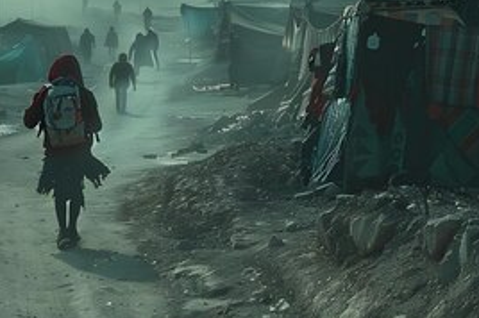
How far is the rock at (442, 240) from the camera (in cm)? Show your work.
Opposite edges: (456, 215), (428, 259)
Physical size ≈ 33.8 cm
Apparent size = √((456 − 428)² + (259 − 215)²) = 52 px
Focal length ≈ 1390 px
Distance = focal length × physical size / apparent size = 1390 × 33.8 / 52 = 903.5 cm
